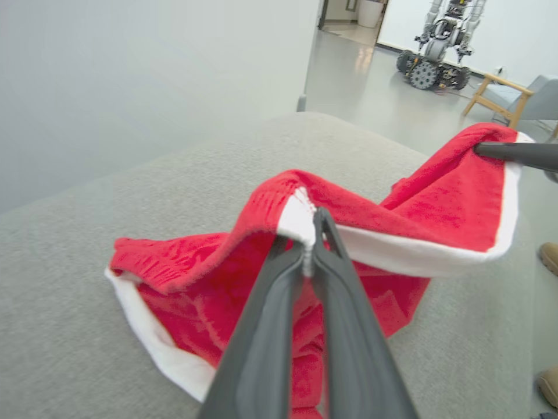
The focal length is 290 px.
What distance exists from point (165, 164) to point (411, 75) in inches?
106.01

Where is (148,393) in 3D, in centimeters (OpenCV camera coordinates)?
(-8.0, 11.3, 17.8)

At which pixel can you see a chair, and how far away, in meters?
[531, 99], 1.572 meters

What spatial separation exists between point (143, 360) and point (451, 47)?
10.683 ft

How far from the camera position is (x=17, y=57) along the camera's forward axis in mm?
429

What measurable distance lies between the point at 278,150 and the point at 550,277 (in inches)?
38.97

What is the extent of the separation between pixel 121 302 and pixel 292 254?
189 mm

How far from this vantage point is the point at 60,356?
0.188 m

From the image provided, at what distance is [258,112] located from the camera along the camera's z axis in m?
0.918

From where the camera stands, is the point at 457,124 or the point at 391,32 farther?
the point at 391,32

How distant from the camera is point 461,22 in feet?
7.497

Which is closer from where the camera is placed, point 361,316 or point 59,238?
point 361,316

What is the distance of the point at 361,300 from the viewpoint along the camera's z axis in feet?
0.221

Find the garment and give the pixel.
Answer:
(177, 291)

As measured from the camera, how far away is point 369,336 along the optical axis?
0.060m

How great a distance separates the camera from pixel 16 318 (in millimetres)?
202

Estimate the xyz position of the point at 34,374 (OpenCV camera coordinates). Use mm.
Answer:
(-150, 101, 178)

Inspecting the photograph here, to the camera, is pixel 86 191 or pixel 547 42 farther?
pixel 547 42

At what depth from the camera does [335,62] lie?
2.708 m
